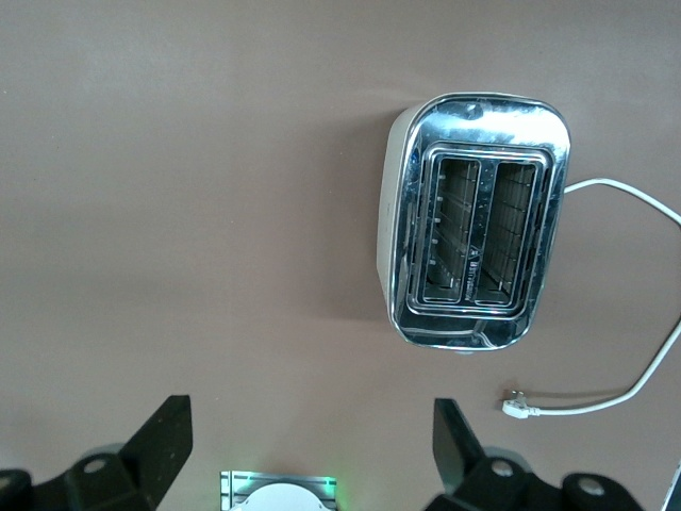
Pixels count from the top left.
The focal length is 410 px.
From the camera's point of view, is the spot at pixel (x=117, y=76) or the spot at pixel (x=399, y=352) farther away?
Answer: the spot at pixel (x=399, y=352)
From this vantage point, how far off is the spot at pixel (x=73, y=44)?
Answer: ~50.0 centimetres
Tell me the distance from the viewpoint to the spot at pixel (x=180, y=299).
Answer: ~59.7 centimetres
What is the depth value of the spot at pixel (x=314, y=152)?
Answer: ~53.9 centimetres
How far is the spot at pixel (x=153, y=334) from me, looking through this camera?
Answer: ~61.3 centimetres
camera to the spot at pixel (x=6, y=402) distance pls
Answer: ~64.7 centimetres
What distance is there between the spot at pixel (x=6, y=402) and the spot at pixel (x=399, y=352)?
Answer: ~62.4 centimetres
